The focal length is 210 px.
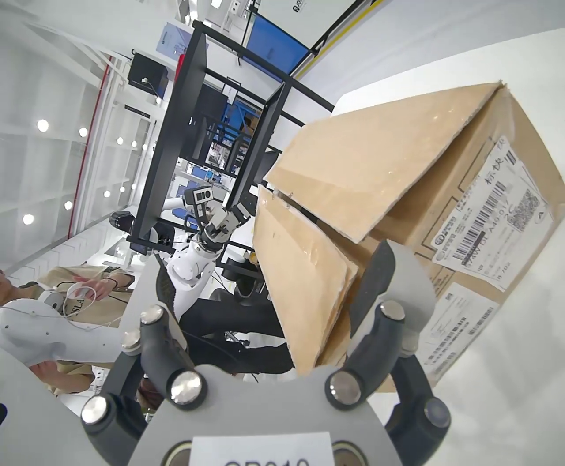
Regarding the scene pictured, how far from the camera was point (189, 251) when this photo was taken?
521mm

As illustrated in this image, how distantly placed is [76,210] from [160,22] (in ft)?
14.155

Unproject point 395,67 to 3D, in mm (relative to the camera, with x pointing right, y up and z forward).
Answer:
(760, 1056, 1293)

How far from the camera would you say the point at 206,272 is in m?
0.564

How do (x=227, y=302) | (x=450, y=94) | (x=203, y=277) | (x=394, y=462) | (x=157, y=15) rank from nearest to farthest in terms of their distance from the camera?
(x=394, y=462) < (x=450, y=94) < (x=203, y=277) < (x=227, y=302) < (x=157, y=15)

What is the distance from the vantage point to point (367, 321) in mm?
73

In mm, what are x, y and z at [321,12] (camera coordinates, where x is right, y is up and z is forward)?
(481, 2416, 2168)

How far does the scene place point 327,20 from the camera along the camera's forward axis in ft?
7.375

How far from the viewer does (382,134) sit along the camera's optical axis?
169mm

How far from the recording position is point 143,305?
8.5cm

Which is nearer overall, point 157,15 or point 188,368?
point 188,368

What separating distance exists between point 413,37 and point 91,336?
2.122m

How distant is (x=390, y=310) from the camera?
0.068 m

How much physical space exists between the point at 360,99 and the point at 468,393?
2.009 ft

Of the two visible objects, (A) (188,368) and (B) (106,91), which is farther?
(B) (106,91)

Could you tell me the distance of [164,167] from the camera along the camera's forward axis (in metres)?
0.819

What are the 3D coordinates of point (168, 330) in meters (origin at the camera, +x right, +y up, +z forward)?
(-0.038, -0.035, 0.074)

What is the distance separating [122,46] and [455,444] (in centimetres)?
470.6

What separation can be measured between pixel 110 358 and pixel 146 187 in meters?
0.529

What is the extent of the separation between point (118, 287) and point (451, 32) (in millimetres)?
1974

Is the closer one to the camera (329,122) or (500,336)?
(500,336)

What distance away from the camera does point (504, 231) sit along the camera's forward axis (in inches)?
5.84

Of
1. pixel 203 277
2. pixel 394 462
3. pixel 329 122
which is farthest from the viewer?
pixel 203 277
